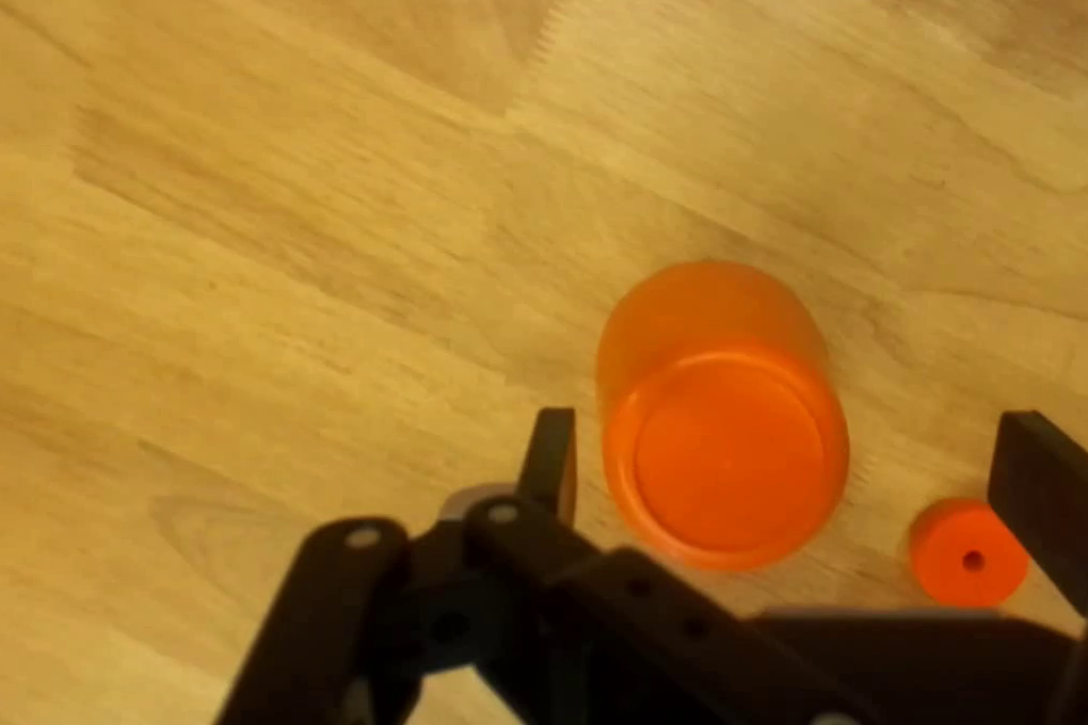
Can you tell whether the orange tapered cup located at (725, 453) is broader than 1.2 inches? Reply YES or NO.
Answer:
YES
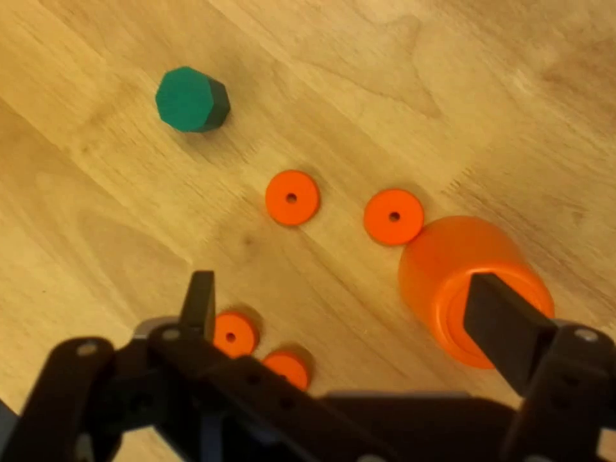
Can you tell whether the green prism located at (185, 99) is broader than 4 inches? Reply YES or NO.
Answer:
NO
